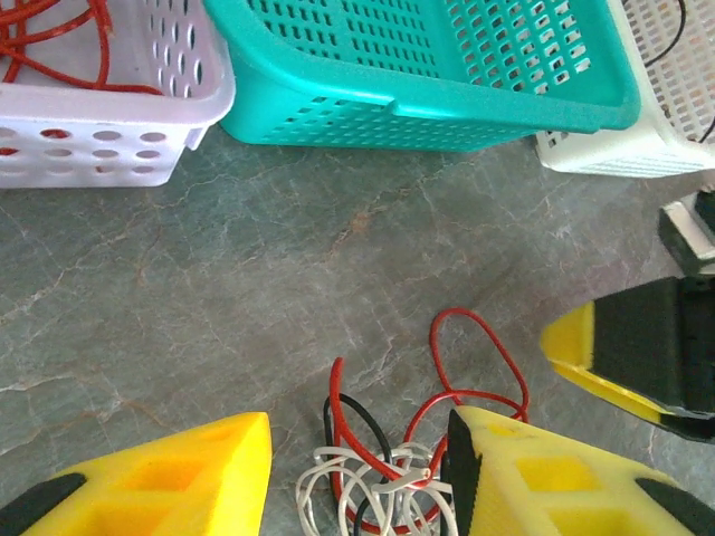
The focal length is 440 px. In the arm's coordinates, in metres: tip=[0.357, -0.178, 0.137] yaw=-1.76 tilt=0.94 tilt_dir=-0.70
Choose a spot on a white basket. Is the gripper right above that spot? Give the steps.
White basket: at (127, 139)
Going straight down, the gripper lands at: (207, 426)
Offset right in the image ≈ -0.051 m
Offset up in the image ≈ 0.097 m
Image right, in the arm's axes = (cos(yaw), sin(yaw)) = (cos(-1.76), sin(-1.76)) = (-0.188, -0.982)
Image up, in the arm's axes = (-sin(yaw), cos(yaw)) = (0.982, -0.188)
Move = offset right * image right + offset up * image up = -0.051 * (-0.188, -0.982) + 0.097 * (0.982, -0.188) = (0.105, 0.032) m
Target = tip + move = (0.357, -0.178) + (0.105, 0.032) = (0.462, -0.146) m
Distance to move = sqrt(0.105^2 + 0.032^2) = 0.110 m
Lined up (within 0.02 m)? 0.110 >= 0.02, so no
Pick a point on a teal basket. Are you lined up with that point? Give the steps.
Teal basket: at (495, 58)
Going straight down, the gripper lands at: (207, 426)
Offset right in the image ≈ 0.170 m
Offset up in the image ≈ 0.249 m
Image right, in the arm's axes = (cos(yaw), sin(yaw)) = (cos(-1.76), sin(-1.76)) = (-0.188, -0.982)
Image up, in the arm's axes = (-sin(yaw), cos(yaw)) = (0.982, -0.188)
Move = offset right * image right + offset up * image up = 0.170 * (-0.188, -0.982) + 0.249 * (0.982, -0.188) = (0.213, -0.214) m
Target = tip + move = (0.357, -0.178) + (0.213, -0.214) = (0.570, -0.392) m
Distance to move = sqrt(0.213^2 + (-0.214)^2) = 0.302 m
Lined up (within 0.02 m)? 0.302 >= 0.02, so no
